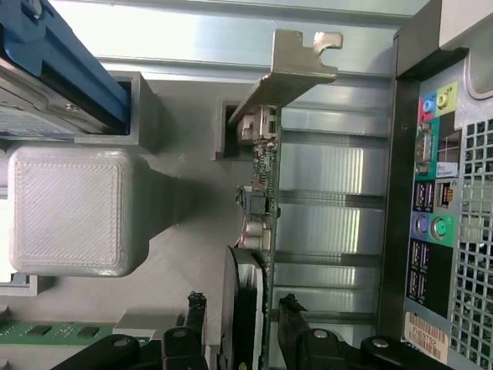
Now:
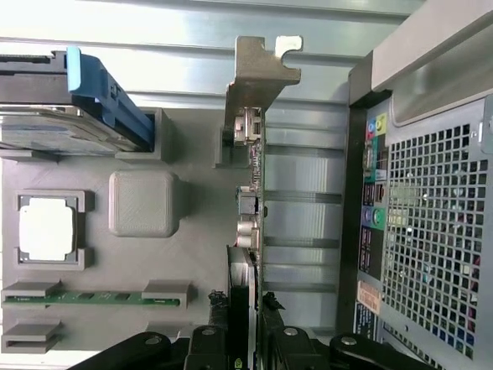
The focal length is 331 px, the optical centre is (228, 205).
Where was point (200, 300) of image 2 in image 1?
hidden
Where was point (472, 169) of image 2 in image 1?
out of view
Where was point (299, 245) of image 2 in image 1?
[323, 262]
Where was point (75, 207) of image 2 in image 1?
hidden
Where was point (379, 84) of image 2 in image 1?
[451, 39]
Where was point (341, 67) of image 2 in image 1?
[383, 28]
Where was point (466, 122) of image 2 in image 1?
out of view
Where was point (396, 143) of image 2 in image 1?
[478, 123]
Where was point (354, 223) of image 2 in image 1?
[399, 235]
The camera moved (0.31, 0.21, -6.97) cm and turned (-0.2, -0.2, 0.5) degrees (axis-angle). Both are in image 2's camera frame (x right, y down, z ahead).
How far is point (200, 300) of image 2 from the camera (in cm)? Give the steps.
Same point in image 1: hidden, so can't triangulate
Depth by eye ≈ 28.5 cm
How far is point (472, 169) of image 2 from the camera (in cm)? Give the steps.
Same point in image 1: out of view, so can't triangulate
Depth by eye ≈ 15.6 cm
